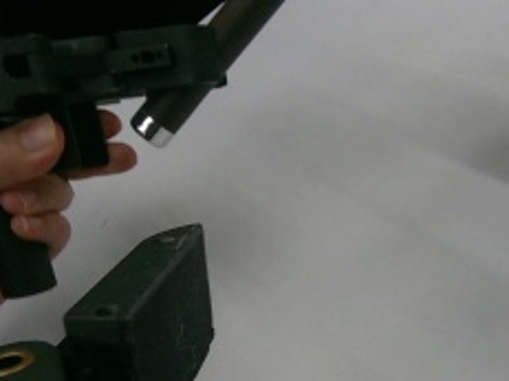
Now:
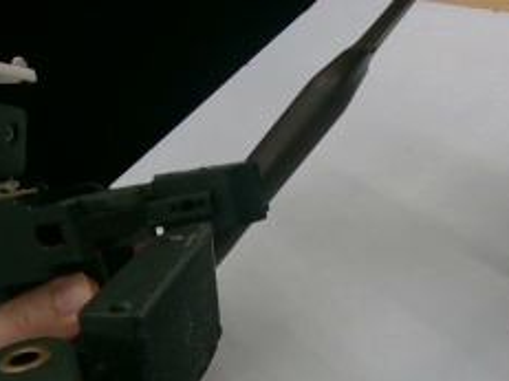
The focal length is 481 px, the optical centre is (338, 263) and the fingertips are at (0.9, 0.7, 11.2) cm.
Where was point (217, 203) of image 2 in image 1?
[175, 58]
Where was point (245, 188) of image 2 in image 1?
[202, 47]
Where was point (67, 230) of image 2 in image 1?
[33, 61]
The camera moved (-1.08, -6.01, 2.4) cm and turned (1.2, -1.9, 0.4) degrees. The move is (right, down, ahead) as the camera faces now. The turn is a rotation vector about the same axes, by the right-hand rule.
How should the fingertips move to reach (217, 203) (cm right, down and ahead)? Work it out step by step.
Same point in image 1: (175, 58)
Lens distortion: small
Corrected for the turn = (175, 58) rotated by (-1.2, 1.9, -0.4) degrees = (193, 73)
Parallax in y = 73 - 203 = -130 px
Pixels from centre = 73 - 263 = -190 px
Depth = (focal length · move down - pixels from centre · move ahead) / parallax = (481 · (-6.01) - (-190) · 2.4) / (-130) = (-2890.81 - (-456)) / (-130) = -2434.81 / (-130) = 18.7 cm
Right of the camera = (x - centre x) · depth / focal length = (217 - 338) · 18.7 / 481 = -4.7 cm
Down from the camera = (y - centre y) · depth / focal length = (203 - 263) · 18.7 / 481 = -2.3 cm
Offset = (right, down, depth) - fingertips = (-4.7, -2.3, 18.7) - (0.9, 0.7, 11.2) = (-5.6, -3.0, 7.5) cm
Between the fingers? no
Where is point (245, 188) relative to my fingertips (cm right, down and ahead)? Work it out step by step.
Same point in image 1: (202, 47)
Lens distortion: small
Corrected for the turn = (202, 47) rotated by (-1.2, 1.9, -0.4) degrees = (219, 62)
Parallax in y = 62 - 188 = -126 px
Pixels from centre = 62 - 263 = -201 px
Depth = (focal length · move down - pixels from centre · move ahead) / parallax = (481 · (-6.01) - (-201) · 2.4) / (-126) = (-2890.81 - (-482.4)) / (-126) = -2408.41 / (-126) = 19.1 cm
Right of the camera = (x - centre x) · depth / focal length = (245 - 338) · 19.1 / 481 = -3.7 cm
Down from the camera = (y - centre y) · depth / focal length = (188 - 263) · 19.1 / 481 = -3.0 cm
Offset = (right, down, depth) - fingertips = (-3.7, -3.0, 19.1) - (0.9, 0.7, 11.2) = (-4.6, -3.7, 7.9) cm
Between the fingers? no
